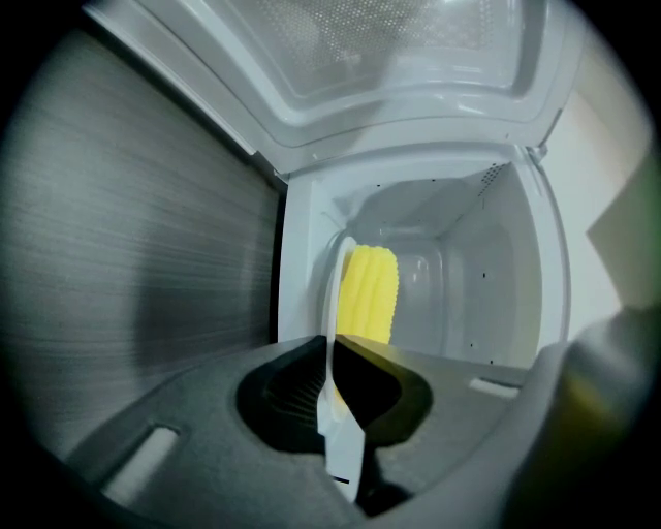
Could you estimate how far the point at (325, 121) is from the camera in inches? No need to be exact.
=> 3 inches
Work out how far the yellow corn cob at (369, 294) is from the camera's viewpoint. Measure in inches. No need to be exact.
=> 5 inches
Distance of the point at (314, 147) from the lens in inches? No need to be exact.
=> 4 inches
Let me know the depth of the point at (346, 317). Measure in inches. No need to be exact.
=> 5 inches
